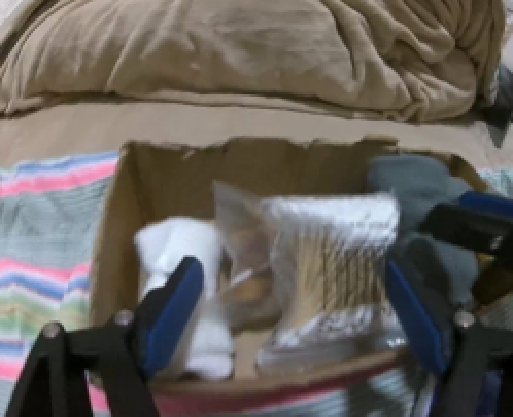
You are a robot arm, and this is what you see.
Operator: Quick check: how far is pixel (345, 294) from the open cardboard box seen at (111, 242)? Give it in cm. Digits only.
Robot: 11
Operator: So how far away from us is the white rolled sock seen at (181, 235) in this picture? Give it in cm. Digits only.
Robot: 15
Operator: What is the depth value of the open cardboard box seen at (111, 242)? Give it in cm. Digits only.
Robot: 12
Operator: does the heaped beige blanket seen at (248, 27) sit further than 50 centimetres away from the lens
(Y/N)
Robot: N
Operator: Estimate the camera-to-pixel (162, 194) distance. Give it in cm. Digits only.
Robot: 17
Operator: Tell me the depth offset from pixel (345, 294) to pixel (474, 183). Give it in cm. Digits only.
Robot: 6
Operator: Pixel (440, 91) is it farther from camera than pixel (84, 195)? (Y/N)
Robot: Y
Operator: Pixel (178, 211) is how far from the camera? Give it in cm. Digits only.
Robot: 18
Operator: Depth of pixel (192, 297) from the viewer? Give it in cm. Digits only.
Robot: 11
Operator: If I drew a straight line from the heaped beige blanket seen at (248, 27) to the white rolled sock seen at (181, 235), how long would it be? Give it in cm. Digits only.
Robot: 28
